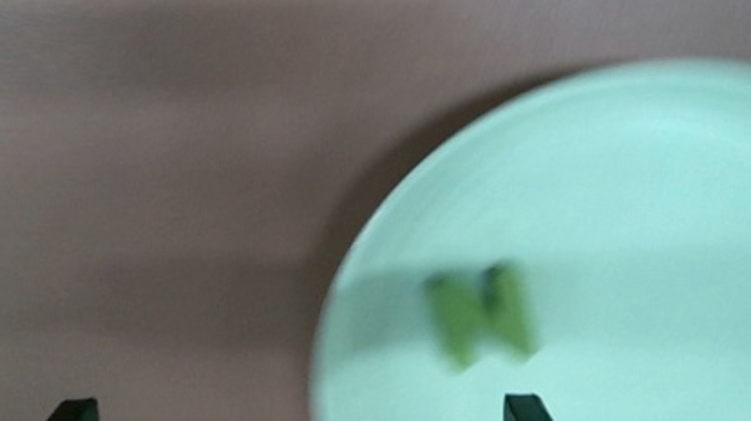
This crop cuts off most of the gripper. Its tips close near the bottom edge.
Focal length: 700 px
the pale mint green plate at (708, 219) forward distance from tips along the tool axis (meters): 0.06
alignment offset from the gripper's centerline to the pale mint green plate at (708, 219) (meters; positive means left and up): -0.12, 0.03
